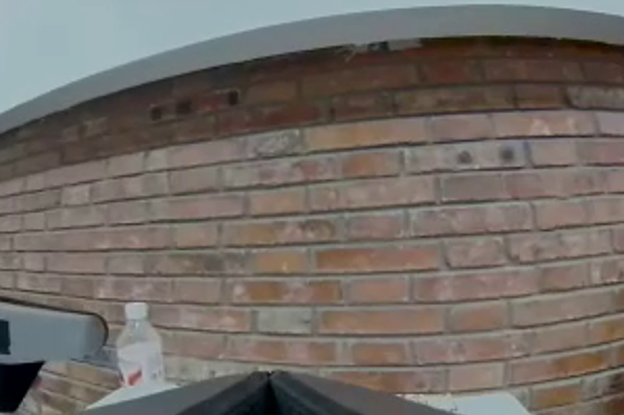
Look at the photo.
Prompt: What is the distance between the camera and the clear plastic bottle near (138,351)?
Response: Approximately 43 centimetres.

